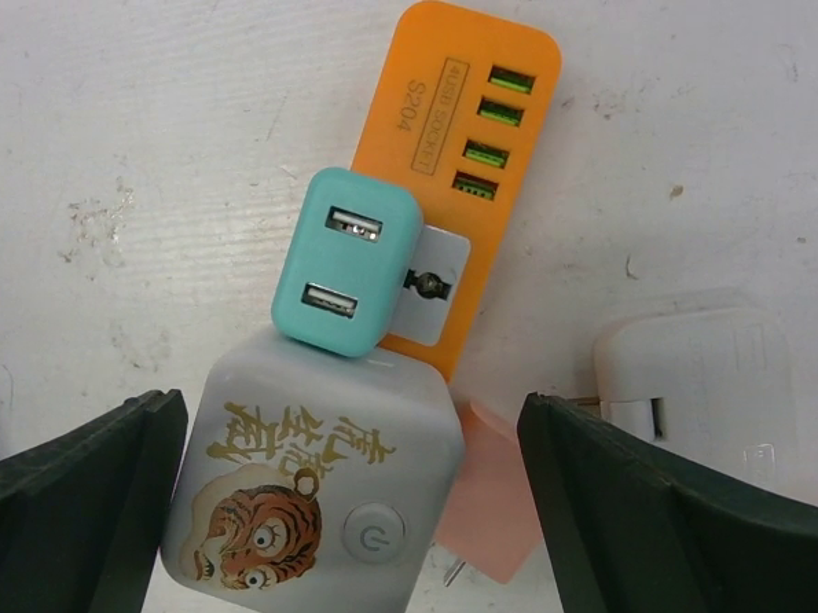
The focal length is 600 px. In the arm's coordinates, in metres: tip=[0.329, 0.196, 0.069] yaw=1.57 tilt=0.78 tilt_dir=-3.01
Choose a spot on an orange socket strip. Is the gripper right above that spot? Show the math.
Orange socket strip: at (473, 124)
Spot straight below the gripper: (350, 402)
Offset right in the image ≈ 0.031 m
Offset up in the image ≈ 0.075 m
Image right, in the arm's axes = (cos(yaw), sin(yaw)) = (cos(1.57), sin(1.57)) = (0.001, 1.000)
Image up, in the arm's axes = (-sin(yaw), cos(yaw)) = (-1.000, 0.001)
Move = offset right × image right + offset up × image up = 0.031 × (0.001, 1.000) + 0.075 × (-1.000, 0.001) = (-0.075, 0.031) m
Target = tip + move = (0.329, 0.196) + (-0.075, 0.031) = (0.254, 0.227) m
Length of the move = √((-0.075)² + 0.031²) = 0.081 m
Lined up (within 0.02 m)? 0.081 ≥ 0.02, so no
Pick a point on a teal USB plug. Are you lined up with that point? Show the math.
Teal USB plug: at (347, 261)
Spot straight below the gripper: (350, 402)
Offset right in the image ≈ 0.001 m
Offset up in the image ≈ 0.035 m
Image right, in the arm's axes = (cos(yaw), sin(yaw)) = (cos(1.57), sin(1.57)) = (0.001, 1.000)
Image up, in the arm's axes = (-sin(yaw), cos(yaw)) = (-1.000, 0.001)
Move = offset right × image right + offset up × image up = 0.001 × (0.001, 1.000) + 0.035 × (-1.000, 0.001) = (-0.035, 0.001) m
Target = tip + move = (0.329, 0.196) + (-0.035, 0.001) = (0.294, 0.197) m
Length of the move = √((-0.035)² + 0.001²) = 0.035 m
Lined up (within 0.02 m)? 0.035 ≥ 0.02, so no
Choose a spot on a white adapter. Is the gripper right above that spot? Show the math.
White adapter: at (692, 371)
Spot straight below the gripper: (350, 402)
Offset right in the image ≈ 0.101 m
Offset up in the image ≈ 0.001 m
Image right, in the arm's axes = (cos(yaw), sin(yaw)) = (cos(1.57), sin(1.57)) = (0.001, 1.000)
Image up, in the arm's axes = (-sin(yaw), cos(yaw)) = (-1.000, 0.001)
Move = offset right × image right + offset up × image up = 0.101 × (0.001, 1.000) + 0.001 × (-1.000, 0.001) = (-0.001, 0.101) m
Target = tip + move = (0.329, 0.196) + (-0.001, 0.101) = (0.328, 0.297) m
Length of the move = √((-0.001)² + 0.101²) = 0.101 m
Lined up (within 0.02 m)? 0.101 ≥ 0.02, so no
